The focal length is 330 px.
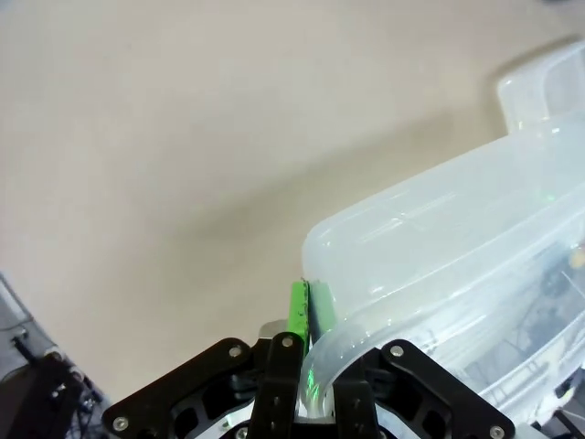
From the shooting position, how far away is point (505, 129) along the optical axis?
15.68 inches

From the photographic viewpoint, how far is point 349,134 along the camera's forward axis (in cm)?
36.3

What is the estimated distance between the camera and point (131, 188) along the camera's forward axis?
0.337 m

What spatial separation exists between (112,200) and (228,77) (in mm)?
187

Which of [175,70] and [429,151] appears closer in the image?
[175,70]

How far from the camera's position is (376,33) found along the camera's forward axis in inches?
13.05

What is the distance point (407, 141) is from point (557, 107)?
32.1 centimetres

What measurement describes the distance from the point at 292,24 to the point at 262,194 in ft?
0.633

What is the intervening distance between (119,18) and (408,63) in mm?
336

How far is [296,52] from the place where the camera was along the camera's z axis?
325mm

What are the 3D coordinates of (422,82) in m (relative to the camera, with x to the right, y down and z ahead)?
(0.159, -0.172, 0.358)

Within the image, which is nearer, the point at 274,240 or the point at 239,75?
the point at 239,75

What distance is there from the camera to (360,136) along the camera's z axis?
36.6 centimetres

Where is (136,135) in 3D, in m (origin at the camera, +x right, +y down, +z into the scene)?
(-0.167, -0.095, 0.321)

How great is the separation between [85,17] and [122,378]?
0.479m

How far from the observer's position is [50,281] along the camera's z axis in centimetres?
34.8

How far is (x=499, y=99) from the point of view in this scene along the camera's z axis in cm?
38.2

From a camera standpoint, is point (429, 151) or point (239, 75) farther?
point (429, 151)

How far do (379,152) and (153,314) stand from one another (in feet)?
1.127

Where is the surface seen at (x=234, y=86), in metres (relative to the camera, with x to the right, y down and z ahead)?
(-0.061, -0.145, 0.325)

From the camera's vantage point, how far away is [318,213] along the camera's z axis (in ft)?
1.261
